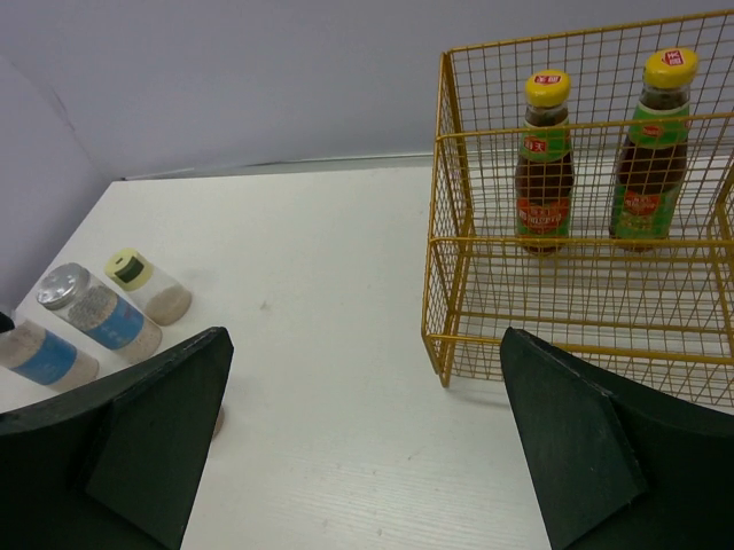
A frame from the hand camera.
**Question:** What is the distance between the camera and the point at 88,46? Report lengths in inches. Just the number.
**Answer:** 27.3

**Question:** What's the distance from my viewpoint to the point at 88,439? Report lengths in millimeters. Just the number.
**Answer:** 77

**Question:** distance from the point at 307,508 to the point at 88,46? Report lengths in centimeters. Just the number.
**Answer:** 73.6

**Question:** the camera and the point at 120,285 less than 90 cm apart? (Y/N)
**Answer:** Y

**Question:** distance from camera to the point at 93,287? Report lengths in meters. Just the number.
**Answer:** 0.513

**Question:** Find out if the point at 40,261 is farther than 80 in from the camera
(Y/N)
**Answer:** N

